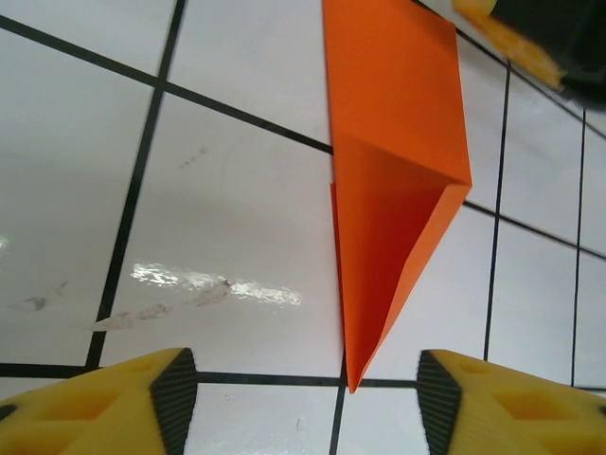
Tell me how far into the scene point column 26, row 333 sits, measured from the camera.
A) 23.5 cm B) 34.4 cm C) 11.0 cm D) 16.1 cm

C)

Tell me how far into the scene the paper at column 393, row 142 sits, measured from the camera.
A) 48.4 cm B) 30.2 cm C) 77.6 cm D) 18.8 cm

D)

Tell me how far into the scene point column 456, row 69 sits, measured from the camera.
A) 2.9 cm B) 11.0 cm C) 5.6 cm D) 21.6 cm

D)

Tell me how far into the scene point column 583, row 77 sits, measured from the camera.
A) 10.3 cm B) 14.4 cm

B)

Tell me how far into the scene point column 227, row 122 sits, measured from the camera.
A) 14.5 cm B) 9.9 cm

A)

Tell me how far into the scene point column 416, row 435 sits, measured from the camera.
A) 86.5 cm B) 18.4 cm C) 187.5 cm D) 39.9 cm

B)

